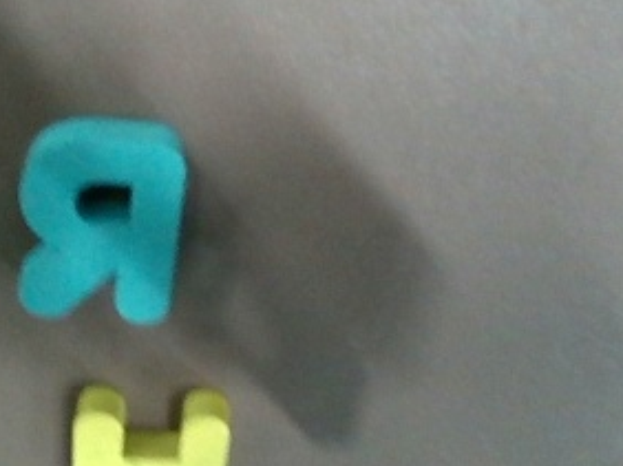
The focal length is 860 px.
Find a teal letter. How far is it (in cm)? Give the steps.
Location: (104, 182)
Edges: (96, 289), (107, 119)
Apparent size = √((107 − 96)² + (289 − 119)²) = 170 px
Physical size ≈ 2.9 cm
Distance from the camera = focal length × physical size ÷ apparent size = 860 × 2.9 ÷ 170 = 14.7 cm
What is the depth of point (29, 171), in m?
0.132
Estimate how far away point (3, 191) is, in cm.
14.2
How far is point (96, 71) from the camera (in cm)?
13.2
